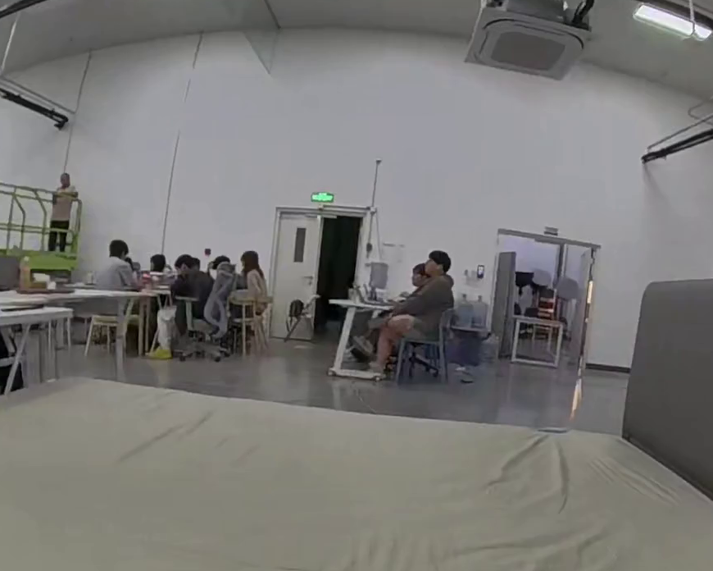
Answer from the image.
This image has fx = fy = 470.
> The spot at pixel x=414, y=542 further away than the spot at pixel x=386, y=167? Return a boolean.
false
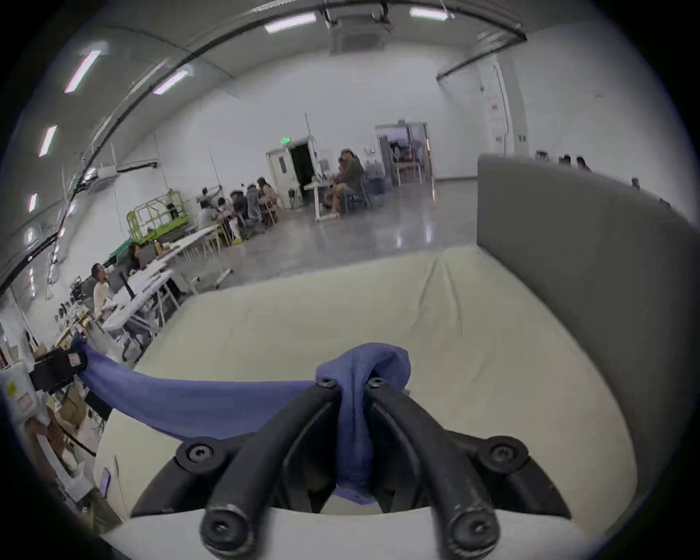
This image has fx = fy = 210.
> The spot at pixel x=368, y=227 further away than the spot at pixel x=455, y=186? Return a boolean.
false
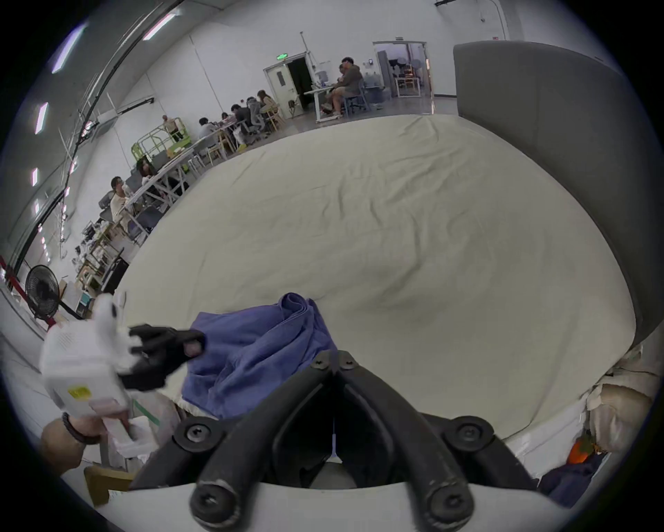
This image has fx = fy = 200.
> The spot at pixel x=246, y=149 further away than the spot at pixel x=205, y=141? Return a boolean.
true
